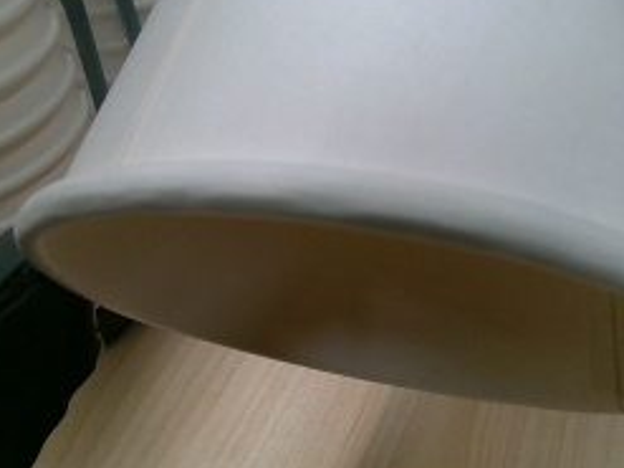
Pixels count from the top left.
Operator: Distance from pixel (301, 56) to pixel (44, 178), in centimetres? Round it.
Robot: 14 centimetres
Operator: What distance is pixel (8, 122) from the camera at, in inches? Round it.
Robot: 6 inches
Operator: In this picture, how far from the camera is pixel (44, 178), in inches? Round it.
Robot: 7 inches
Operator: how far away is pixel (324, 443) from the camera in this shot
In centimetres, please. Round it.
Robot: 19 centimetres
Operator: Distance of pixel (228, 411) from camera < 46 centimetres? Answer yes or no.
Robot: yes
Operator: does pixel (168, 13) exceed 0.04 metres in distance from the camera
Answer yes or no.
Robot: yes
